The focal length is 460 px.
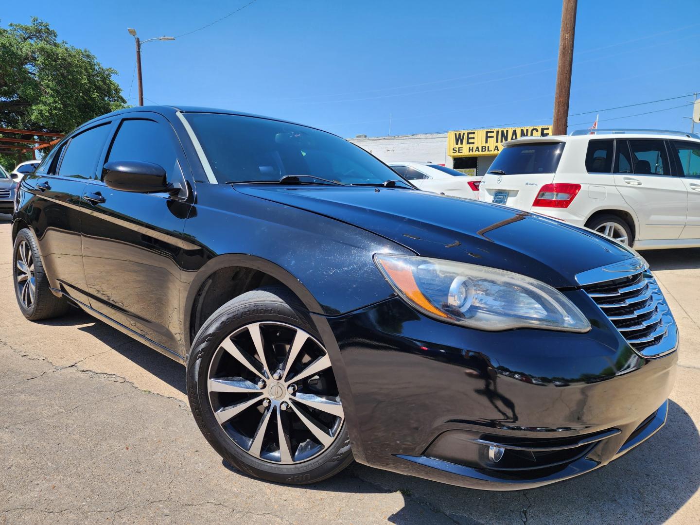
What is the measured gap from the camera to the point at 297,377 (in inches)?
67.4

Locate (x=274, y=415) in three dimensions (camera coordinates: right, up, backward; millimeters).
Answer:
(-298, -603, -1814)

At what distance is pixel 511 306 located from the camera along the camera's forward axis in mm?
1413

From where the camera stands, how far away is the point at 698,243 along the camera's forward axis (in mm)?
6242

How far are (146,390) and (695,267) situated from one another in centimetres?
694

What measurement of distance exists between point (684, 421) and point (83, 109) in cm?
2802

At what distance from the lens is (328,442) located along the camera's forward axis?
1687 mm

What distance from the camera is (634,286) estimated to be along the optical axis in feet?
5.62

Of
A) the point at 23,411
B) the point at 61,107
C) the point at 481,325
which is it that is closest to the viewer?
the point at 481,325

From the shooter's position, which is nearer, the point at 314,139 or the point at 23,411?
the point at 23,411

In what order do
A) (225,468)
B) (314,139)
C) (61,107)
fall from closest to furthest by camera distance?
(225,468) → (314,139) → (61,107)

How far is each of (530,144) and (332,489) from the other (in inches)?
222

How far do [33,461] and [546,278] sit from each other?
2.21 meters

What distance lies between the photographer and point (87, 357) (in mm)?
3172

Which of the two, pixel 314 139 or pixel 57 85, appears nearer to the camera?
pixel 314 139

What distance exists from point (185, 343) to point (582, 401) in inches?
65.0

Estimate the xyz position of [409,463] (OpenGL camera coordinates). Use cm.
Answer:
(19, -64, -147)

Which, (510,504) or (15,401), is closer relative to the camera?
(510,504)

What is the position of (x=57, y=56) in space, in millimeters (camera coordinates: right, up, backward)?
(-14621, 10318, -23000)

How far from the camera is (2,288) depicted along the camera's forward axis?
5059 mm

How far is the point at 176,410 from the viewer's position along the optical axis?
2.47m

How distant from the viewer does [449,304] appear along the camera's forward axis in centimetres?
140

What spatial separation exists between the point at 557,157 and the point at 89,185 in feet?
17.4
